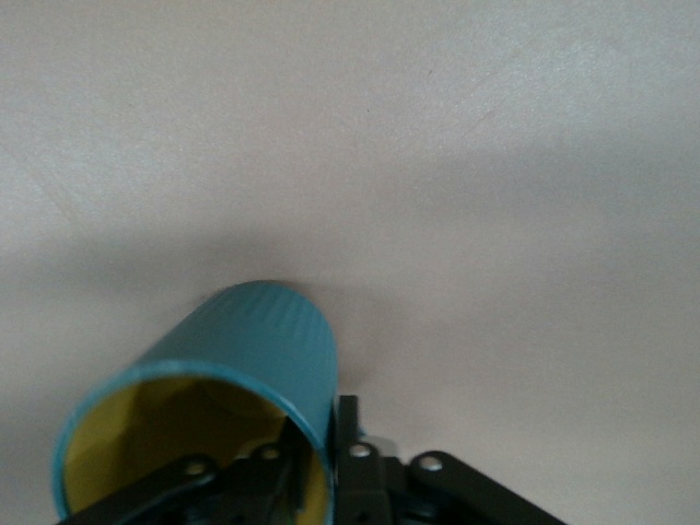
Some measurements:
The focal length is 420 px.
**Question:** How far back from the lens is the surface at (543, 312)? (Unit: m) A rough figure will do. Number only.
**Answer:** 0.22

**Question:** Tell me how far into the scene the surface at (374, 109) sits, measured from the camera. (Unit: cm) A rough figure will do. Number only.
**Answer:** 19

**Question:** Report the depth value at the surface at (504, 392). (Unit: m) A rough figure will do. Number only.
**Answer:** 0.23

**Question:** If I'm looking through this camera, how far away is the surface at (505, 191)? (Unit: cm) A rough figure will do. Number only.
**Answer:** 20

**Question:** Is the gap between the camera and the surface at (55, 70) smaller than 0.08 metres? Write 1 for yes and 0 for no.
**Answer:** 0

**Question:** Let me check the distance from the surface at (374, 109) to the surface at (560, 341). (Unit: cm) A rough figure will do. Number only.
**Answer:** 15

